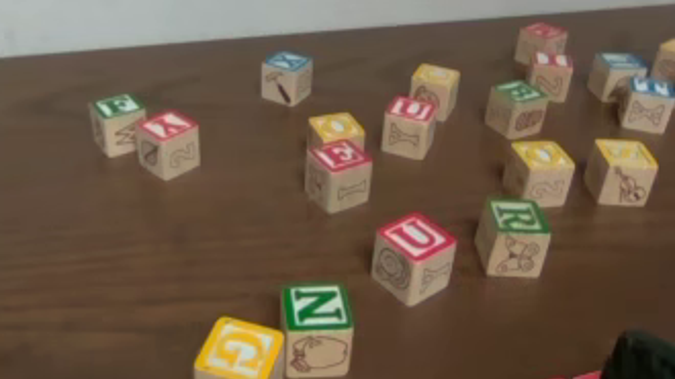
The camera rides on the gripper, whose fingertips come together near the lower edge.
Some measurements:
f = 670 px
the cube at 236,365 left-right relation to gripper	Left.
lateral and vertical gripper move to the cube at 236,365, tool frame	Left: 1.3 cm; down: 12.9 cm.
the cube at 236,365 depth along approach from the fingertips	12.8 cm.
